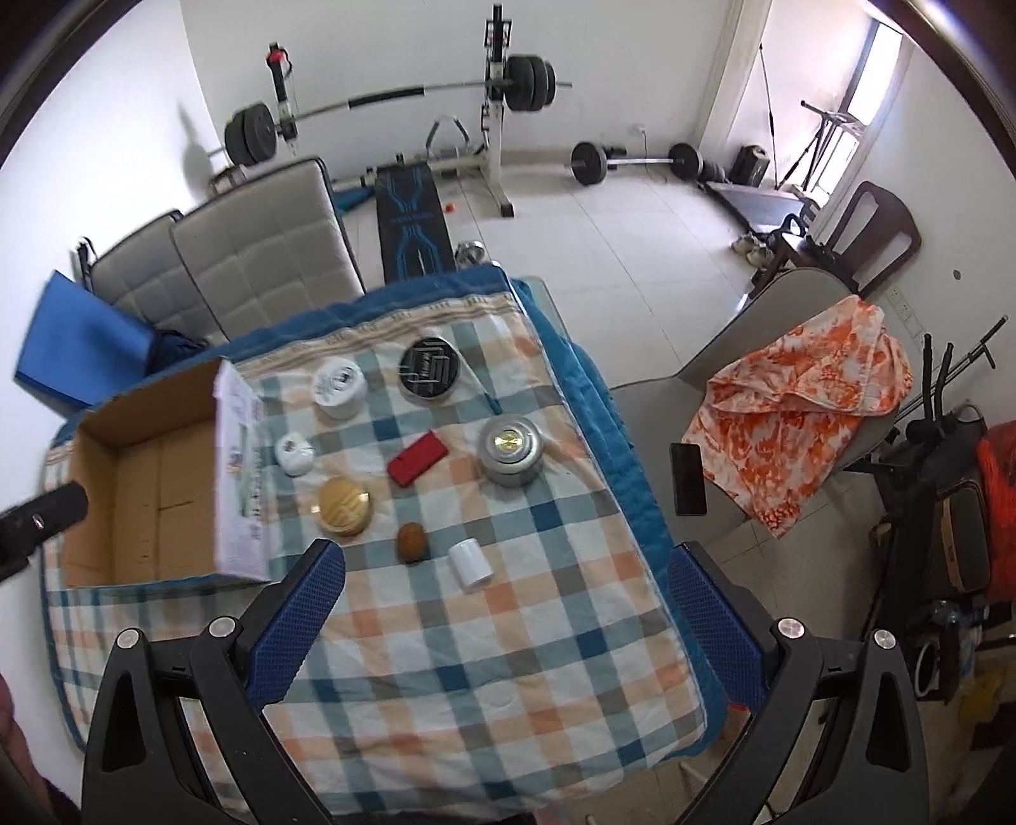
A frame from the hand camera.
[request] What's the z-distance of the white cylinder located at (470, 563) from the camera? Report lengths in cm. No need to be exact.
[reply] 36 cm
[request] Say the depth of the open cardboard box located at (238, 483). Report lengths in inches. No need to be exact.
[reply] 13 in
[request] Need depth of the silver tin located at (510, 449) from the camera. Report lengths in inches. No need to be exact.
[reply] 16 in
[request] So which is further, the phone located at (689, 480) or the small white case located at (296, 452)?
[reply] the phone
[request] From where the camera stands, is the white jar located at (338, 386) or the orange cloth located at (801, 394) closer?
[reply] the white jar
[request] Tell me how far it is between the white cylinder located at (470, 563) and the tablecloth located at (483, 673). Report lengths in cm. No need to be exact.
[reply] 11 cm
